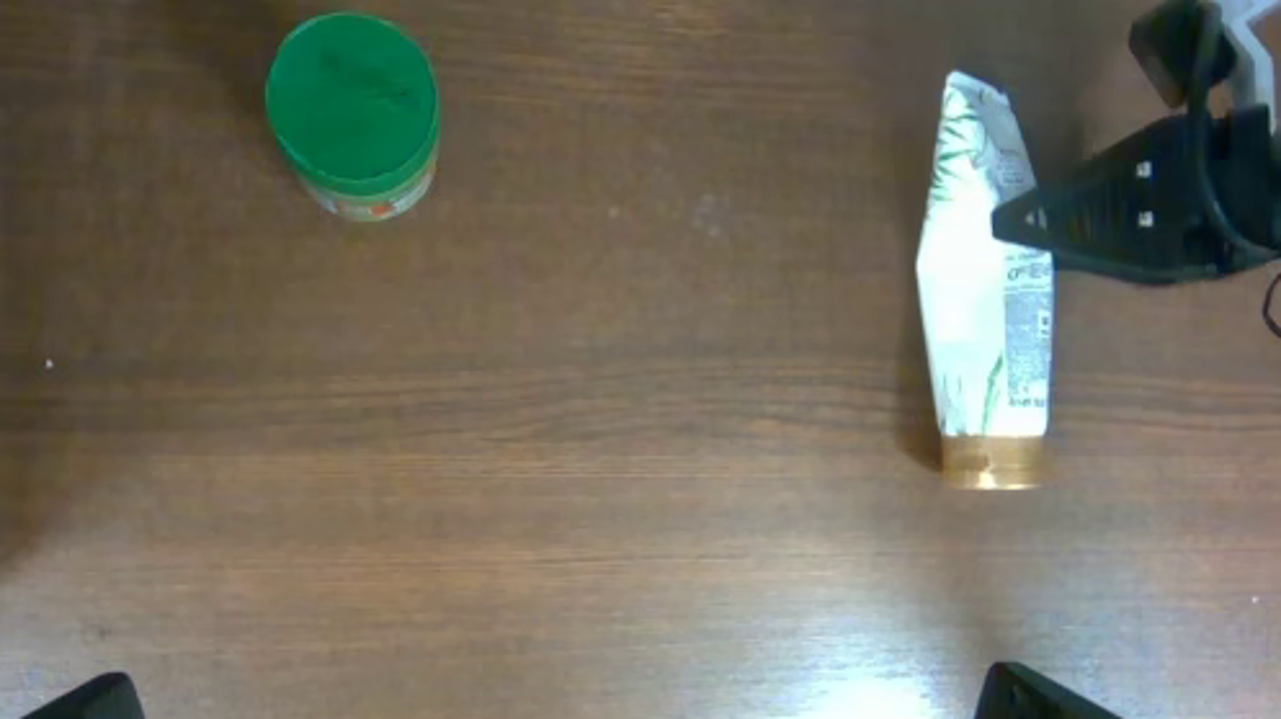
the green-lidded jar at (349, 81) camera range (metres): 0.322
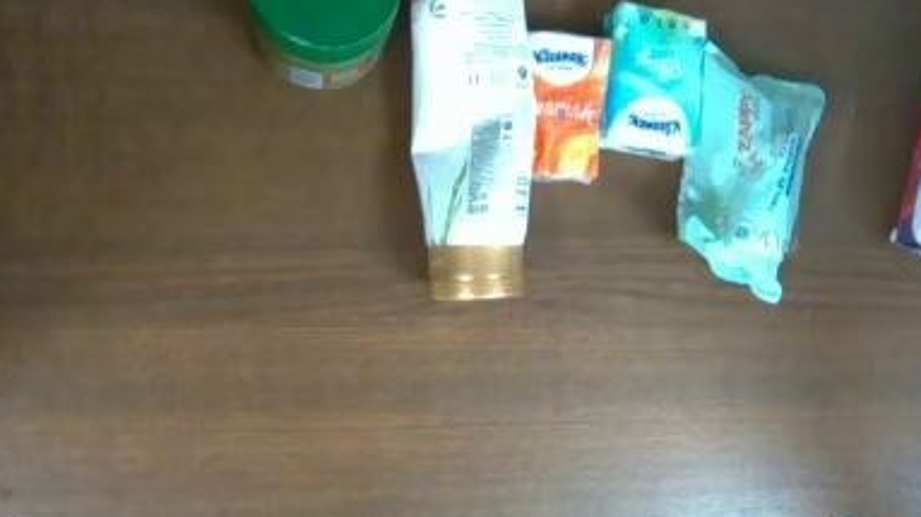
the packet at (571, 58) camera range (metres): 0.407
